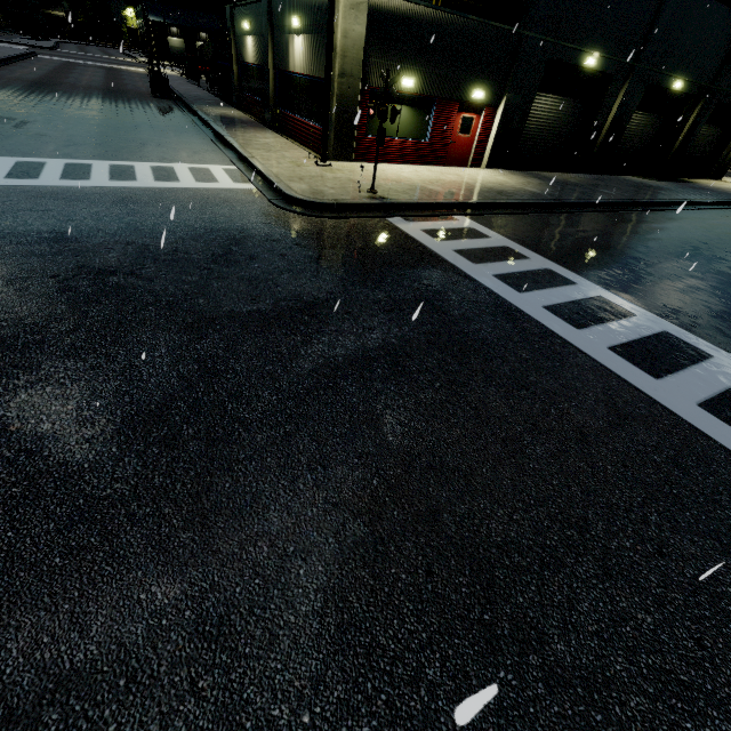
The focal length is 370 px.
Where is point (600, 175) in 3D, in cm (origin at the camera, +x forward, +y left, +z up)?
(2134, -1371, 1111)

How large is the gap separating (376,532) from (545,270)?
7.79 m

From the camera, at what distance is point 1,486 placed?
9.84 ft

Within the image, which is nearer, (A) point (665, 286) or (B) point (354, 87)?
(A) point (665, 286)

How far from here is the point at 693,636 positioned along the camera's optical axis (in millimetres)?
2789

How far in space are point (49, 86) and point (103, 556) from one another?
106ft

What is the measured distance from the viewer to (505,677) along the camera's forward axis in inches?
96.0

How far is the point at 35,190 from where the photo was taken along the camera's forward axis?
8.34 metres

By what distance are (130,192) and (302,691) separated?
35.3 feet

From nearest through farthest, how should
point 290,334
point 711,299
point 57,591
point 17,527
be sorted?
point 57,591 → point 17,527 → point 290,334 → point 711,299

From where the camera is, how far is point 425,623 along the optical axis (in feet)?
8.63

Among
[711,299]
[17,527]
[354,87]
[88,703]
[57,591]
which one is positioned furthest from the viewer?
[354,87]

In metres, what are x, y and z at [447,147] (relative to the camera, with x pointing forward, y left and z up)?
(16.27, -3.63, 9.68)

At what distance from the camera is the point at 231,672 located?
2.28m

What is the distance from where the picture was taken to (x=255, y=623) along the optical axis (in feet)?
8.19

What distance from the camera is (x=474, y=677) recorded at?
2.42m

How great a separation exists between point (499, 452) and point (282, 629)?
266 cm

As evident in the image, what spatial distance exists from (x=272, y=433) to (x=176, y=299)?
10.1 feet

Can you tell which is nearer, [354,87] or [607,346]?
[607,346]

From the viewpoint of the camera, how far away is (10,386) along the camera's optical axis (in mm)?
3816

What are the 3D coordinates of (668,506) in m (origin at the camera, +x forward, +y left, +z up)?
(3.71, -3.08, -1.43)

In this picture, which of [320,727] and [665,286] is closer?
[320,727]

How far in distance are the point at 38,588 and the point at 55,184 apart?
10.1m
